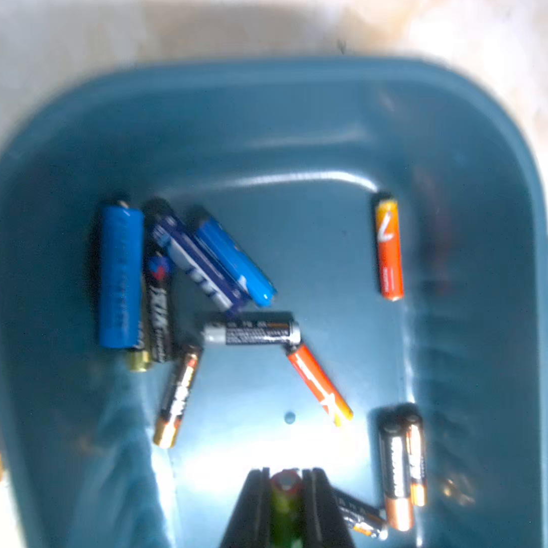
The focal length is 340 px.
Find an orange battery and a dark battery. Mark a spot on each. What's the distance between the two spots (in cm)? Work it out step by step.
Orange battery: at (385, 215), depth ≈ 15.7 cm
Dark battery: at (178, 391), depth ≈ 14.7 cm
Difference in the image plane ≈ 11.9 cm
Depth difference = 15.7 − 14.7 = 1.0 cm
Straight-line distance = √(difference in the image plane² + depth difference²) = √(11.9² + 1.0²) = 11.9 cm
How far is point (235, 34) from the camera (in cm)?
14.6
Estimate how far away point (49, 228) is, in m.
0.104
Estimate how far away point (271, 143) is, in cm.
13.5
